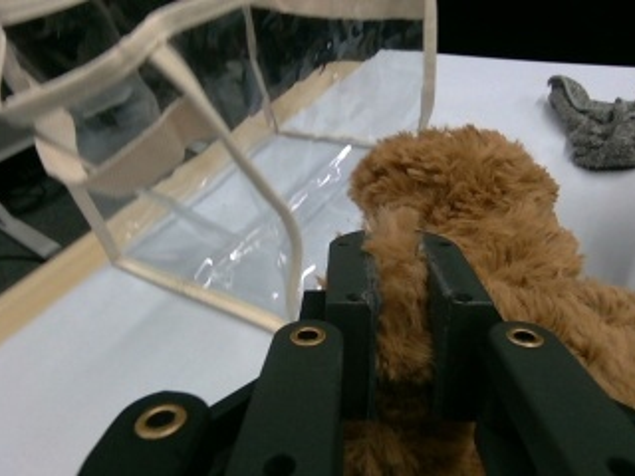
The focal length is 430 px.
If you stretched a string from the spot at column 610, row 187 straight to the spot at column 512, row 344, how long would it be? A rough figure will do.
Straight line: 37 centimeters.

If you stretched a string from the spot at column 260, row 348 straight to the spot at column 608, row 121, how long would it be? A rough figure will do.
Straight line: 37 centimeters.

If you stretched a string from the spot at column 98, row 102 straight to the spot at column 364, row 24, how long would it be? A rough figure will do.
Straight line: 26 centimeters.

